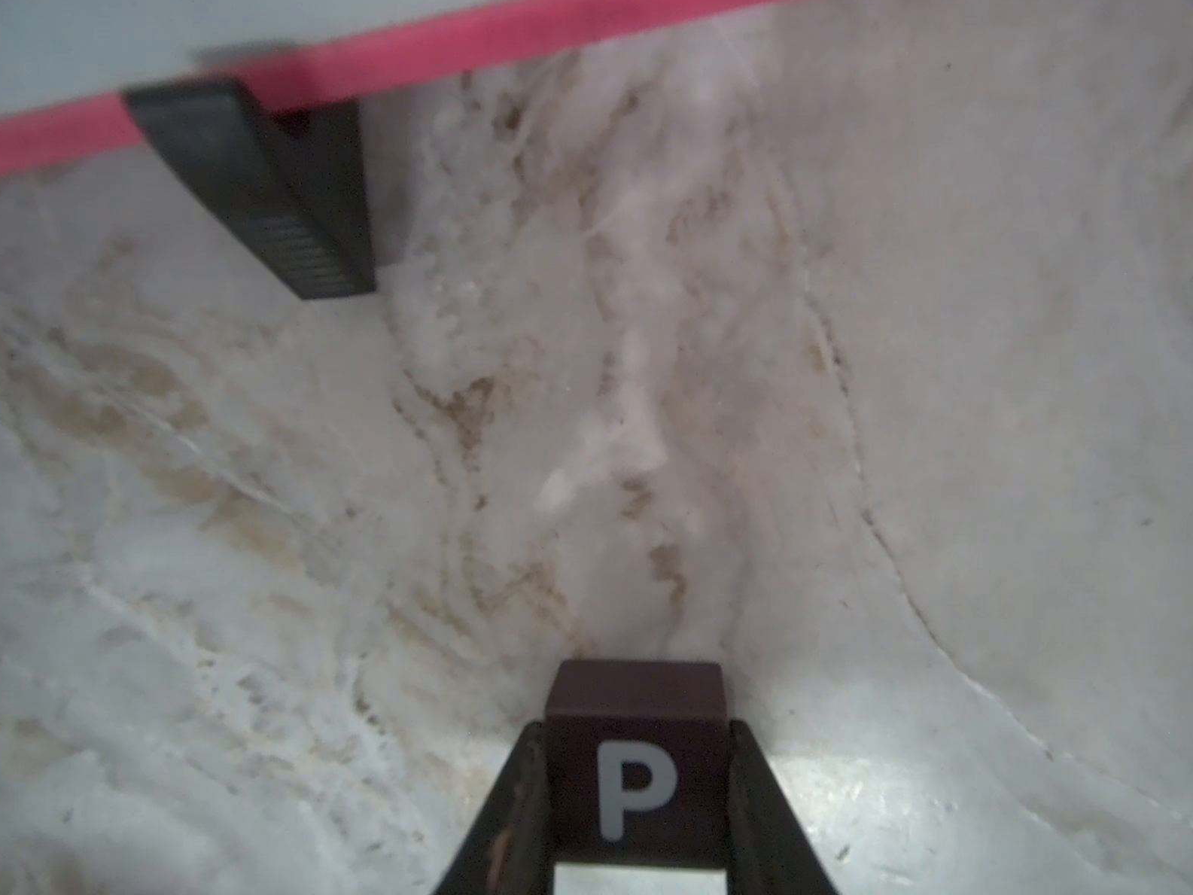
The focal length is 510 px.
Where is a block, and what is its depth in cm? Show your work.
Pixel: (639, 733)
Endpoints: (547, 760), (729, 766)
Size in pixels = sqrt((729 - 547)^2 + (766 - 760)^2) = 182 px
Physical size ≈ 2.9 cm
Depth = focal length * physical size / size in pixels = 510 * 2.9 / 182 = 8.1 cm
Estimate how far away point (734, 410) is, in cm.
8.8
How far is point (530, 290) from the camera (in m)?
0.087
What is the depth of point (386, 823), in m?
0.105
